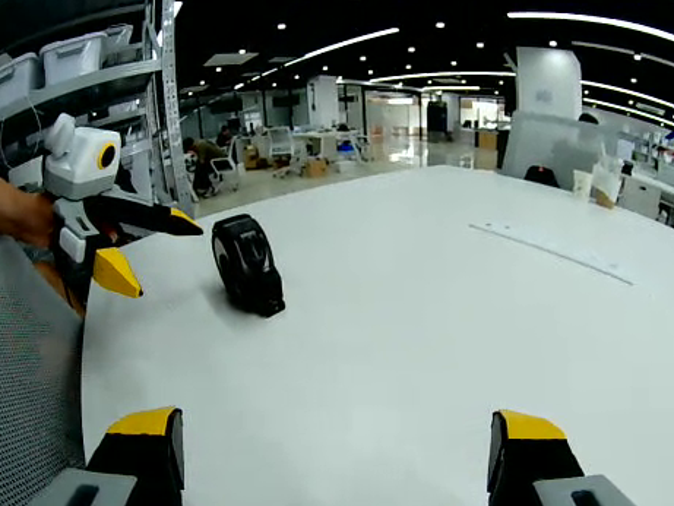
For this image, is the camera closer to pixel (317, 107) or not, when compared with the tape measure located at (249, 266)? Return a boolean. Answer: False
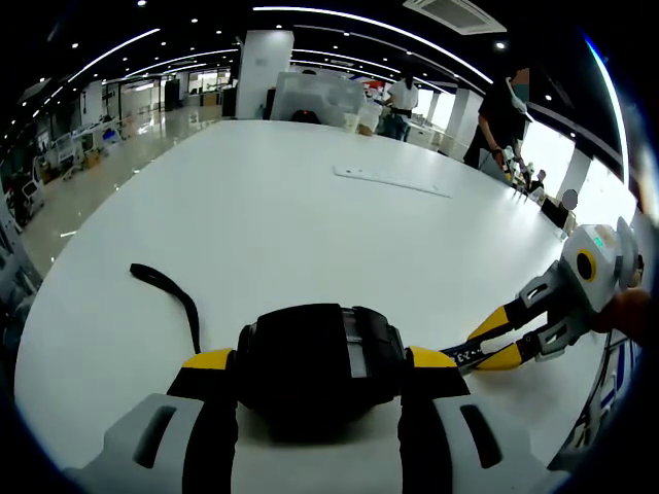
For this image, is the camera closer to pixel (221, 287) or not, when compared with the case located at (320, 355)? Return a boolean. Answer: False
